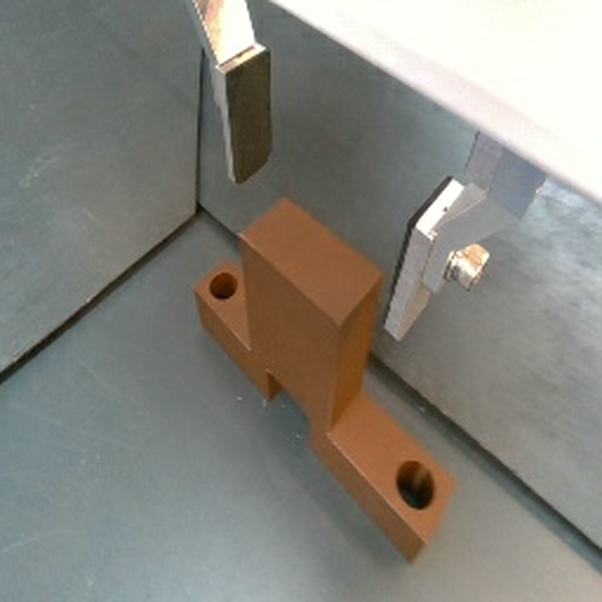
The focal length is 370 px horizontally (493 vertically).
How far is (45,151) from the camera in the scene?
0.261m

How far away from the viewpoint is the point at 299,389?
0.643 ft

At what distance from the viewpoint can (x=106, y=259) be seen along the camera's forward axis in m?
0.283

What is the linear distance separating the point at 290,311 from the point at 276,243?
24 mm

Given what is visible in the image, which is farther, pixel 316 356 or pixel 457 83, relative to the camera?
pixel 316 356

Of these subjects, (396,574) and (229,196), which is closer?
(396,574)

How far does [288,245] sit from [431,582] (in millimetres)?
148

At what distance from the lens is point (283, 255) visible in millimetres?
164

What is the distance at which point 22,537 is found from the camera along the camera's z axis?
0.654 ft

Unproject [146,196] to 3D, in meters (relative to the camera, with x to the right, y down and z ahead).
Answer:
(-0.121, -0.066, 0.302)

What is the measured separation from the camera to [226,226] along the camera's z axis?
31.5cm

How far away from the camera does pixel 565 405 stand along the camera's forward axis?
0.196 metres

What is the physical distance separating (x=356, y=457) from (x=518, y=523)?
0.098 meters

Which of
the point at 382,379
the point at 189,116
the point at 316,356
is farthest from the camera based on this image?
the point at 189,116

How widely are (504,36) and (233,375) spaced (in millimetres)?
215

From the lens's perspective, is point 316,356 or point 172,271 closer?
point 316,356

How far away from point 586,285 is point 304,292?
15.7 cm

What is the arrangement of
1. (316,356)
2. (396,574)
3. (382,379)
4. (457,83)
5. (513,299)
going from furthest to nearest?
(382,379) > (513,299) > (396,574) > (316,356) > (457,83)

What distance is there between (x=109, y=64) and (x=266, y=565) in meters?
0.293

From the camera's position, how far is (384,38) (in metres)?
0.073

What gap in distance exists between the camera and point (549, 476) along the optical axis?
19.8 cm

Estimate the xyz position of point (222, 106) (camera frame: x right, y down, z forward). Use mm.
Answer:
(-31, -64, 158)

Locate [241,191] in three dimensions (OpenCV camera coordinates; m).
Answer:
(-0.044, -0.070, 0.308)
